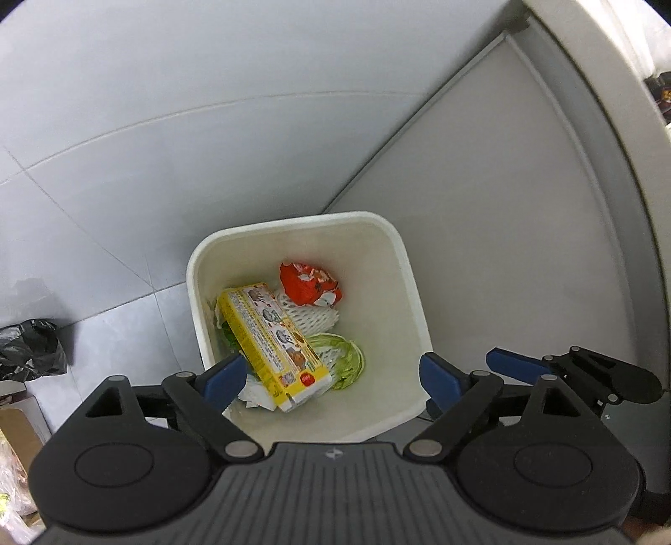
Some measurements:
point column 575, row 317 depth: 0.19 m
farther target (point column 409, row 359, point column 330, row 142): point column 409, row 359
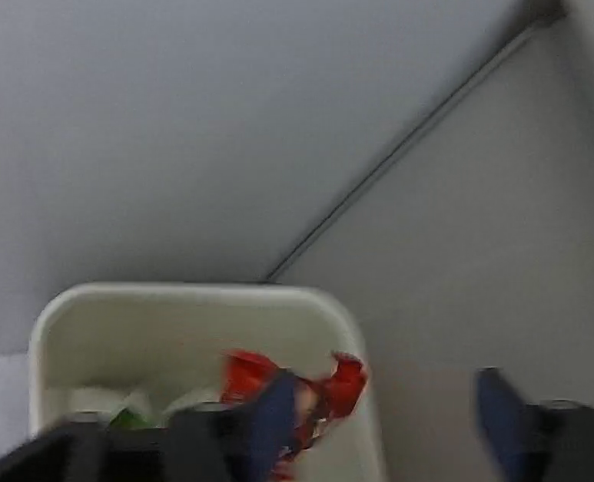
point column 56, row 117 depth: 0.25 m
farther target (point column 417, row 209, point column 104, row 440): point column 417, row 209
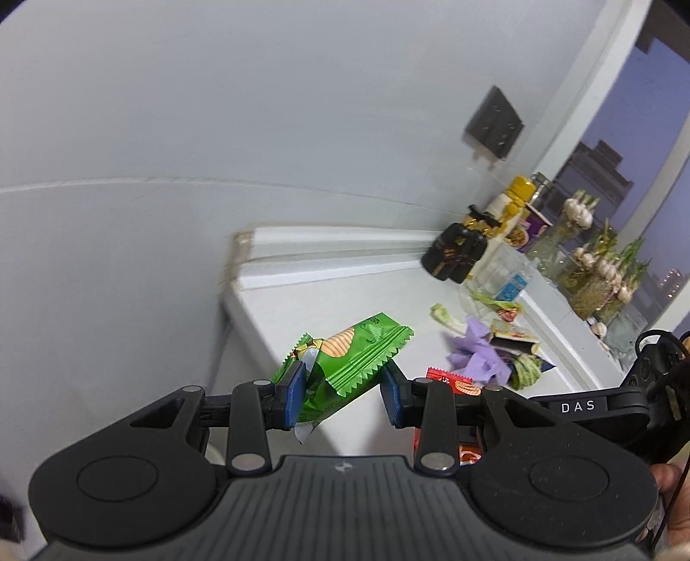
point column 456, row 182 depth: 0.49 m
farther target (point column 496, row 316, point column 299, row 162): point column 496, row 316
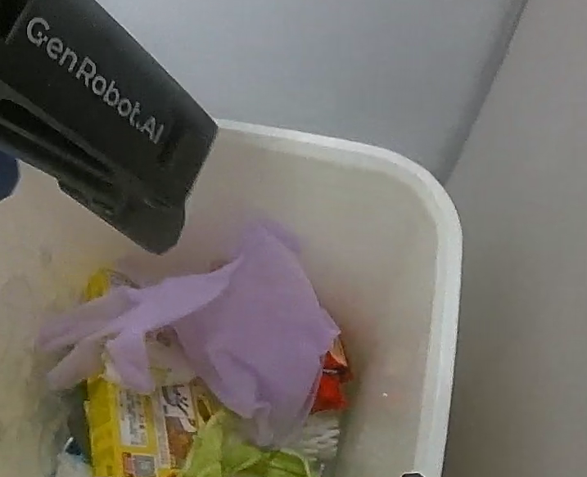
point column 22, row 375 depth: 0.25 m
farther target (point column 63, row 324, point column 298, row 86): point column 298, row 86
